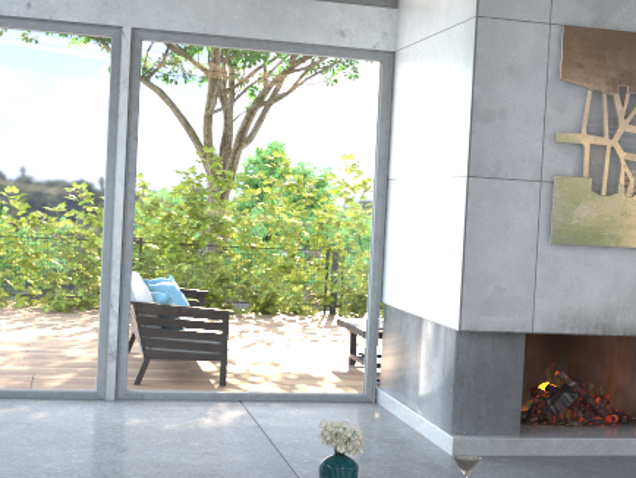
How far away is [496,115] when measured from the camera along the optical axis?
25.8ft

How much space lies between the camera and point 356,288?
997 cm

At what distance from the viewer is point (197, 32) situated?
31.6 feet

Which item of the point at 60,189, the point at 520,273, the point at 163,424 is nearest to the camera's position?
the point at 520,273

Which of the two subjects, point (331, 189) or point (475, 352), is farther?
point (331, 189)

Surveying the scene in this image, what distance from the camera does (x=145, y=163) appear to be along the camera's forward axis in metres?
9.66

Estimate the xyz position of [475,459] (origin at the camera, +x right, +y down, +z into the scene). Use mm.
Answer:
(544, 765, 4461)

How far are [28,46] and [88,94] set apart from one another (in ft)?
1.70

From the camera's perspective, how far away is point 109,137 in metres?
9.56

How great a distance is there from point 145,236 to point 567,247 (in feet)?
10.7

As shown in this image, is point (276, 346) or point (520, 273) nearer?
point (520, 273)

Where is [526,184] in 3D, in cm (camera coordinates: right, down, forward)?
(128, -34, 793)

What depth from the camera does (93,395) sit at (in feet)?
31.5

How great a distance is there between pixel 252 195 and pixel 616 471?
141 inches

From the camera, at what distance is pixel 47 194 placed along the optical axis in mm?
9549

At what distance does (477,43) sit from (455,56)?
0.43m

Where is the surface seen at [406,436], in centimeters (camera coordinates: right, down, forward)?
(58, 130, 854)

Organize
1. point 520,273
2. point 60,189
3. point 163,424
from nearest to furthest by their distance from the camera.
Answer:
point 520,273 → point 163,424 → point 60,189

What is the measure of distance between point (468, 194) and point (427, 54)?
1480mm

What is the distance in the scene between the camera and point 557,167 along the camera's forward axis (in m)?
7.96

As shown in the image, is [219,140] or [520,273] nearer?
[520,273]

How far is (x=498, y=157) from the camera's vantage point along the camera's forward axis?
7.89 meters

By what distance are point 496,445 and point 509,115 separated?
2035 mm
